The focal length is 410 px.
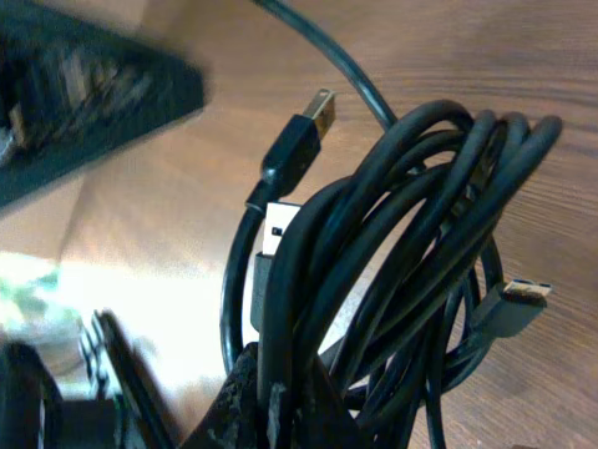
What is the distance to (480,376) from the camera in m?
0.199

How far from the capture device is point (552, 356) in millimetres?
181

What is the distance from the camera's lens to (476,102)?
0.769 feet

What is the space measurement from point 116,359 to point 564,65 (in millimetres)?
488

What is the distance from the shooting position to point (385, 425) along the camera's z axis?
0.123 meters

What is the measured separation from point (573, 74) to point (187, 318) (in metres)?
0.361

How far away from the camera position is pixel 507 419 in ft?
0.614

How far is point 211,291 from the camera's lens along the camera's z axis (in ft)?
1.264

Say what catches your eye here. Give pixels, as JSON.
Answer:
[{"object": "USB plug", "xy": [314, 119]}]

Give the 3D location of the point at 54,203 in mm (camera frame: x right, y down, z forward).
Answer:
(-506, -43, 806)

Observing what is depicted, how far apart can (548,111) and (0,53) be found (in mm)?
228

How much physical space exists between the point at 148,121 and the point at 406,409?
123 mm

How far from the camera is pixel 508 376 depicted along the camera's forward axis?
0.191 metres

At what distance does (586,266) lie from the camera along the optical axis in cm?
18.0

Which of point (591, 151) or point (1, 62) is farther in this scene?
point (591, 151)

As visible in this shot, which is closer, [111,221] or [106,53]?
[106,53]

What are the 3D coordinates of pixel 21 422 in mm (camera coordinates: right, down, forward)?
(-220, 157, 308)

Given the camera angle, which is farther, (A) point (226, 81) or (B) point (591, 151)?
(A) point (226, 81)
